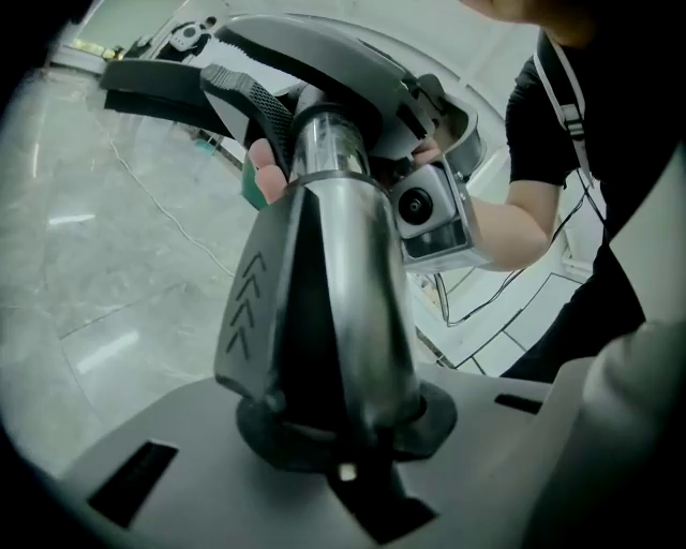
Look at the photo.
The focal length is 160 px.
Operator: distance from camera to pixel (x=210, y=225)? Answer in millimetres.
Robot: 639
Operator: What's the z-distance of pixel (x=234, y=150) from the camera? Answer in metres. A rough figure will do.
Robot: 1.62
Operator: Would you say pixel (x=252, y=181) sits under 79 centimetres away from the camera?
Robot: no
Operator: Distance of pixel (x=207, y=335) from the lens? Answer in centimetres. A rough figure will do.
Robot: 34
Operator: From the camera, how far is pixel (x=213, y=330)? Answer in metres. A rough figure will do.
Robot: 0.37
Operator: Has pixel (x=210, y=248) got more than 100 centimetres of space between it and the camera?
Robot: no
